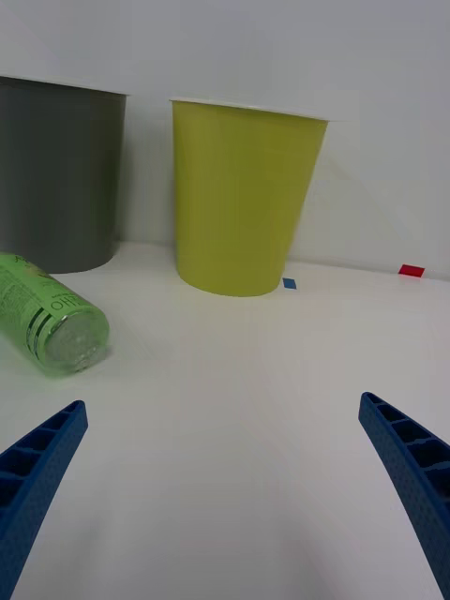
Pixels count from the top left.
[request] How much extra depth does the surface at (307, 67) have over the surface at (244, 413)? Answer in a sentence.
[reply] The surface at (307, 67) is more remote from the camera than the surface at (244, 413) by 22.1 cm.
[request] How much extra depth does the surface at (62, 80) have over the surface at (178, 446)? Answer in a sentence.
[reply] The surface at (62, 80) is more remote from the camera than the surface at (178, 446) by 26.6 cm.
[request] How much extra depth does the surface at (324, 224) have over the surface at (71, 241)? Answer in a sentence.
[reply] The surface at (324, 224) is more remote from the camera than the surface at (71, 241) by 15.5 cm.
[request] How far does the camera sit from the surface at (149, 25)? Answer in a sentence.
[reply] From where the picture was taken, the surface at (149, 25) is about 50.4 cm away.
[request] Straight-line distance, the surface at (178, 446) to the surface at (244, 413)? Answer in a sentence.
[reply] As the crow flies, the surface at (178, 446) to the surface at (244, 413) is 6.4 cm.
